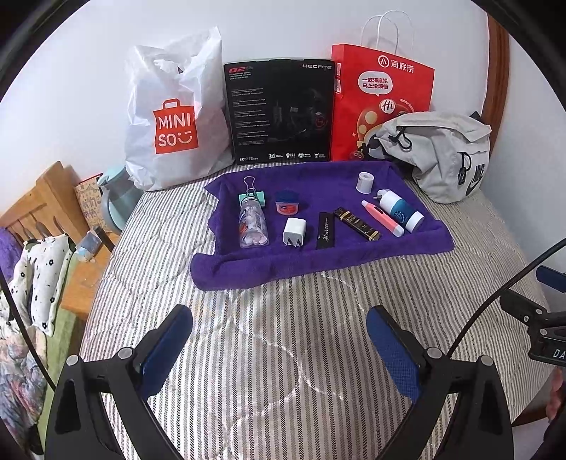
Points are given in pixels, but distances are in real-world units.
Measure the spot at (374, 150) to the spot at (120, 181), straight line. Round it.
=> 59 cm
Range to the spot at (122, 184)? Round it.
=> 40 cm
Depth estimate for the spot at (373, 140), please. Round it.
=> 39 cm
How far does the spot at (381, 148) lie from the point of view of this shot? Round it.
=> 40 cm
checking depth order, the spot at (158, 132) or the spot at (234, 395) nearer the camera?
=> The spot at (234, 395)
